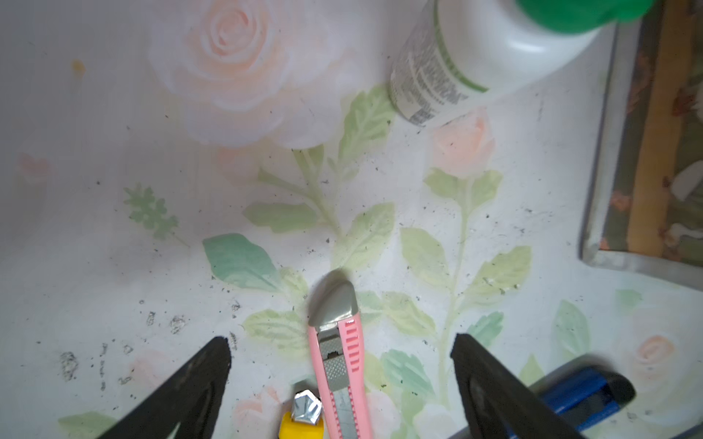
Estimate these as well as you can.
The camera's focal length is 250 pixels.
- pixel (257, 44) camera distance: 14.3cm
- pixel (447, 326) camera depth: 17.2cm
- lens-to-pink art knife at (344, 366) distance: 15.4cm
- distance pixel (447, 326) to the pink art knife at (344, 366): 7.5cm
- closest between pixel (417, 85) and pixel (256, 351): pixel (417, 85)
